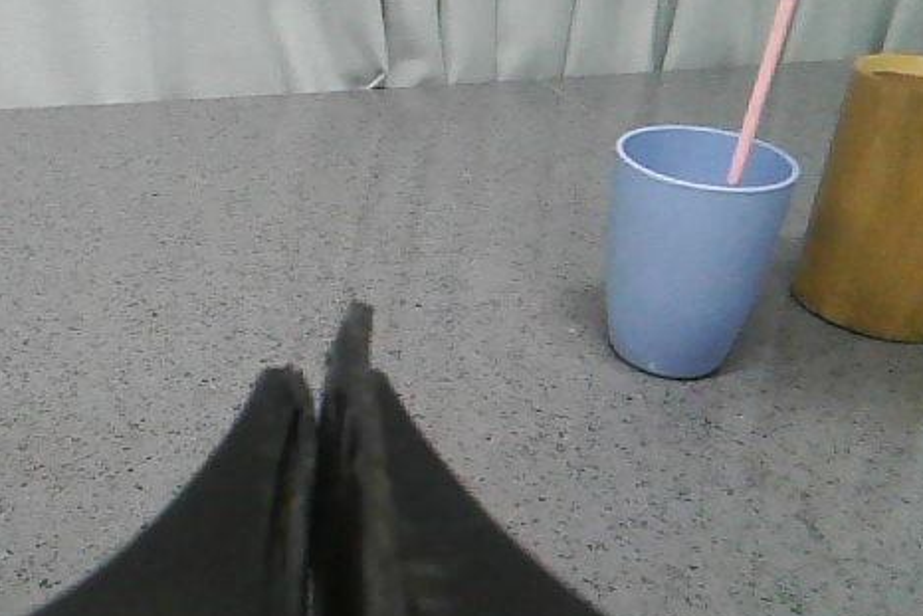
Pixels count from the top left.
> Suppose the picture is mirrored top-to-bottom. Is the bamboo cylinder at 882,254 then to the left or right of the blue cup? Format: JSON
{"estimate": "right"}
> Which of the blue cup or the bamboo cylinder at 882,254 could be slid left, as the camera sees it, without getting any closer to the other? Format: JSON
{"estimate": "the blue cup"}
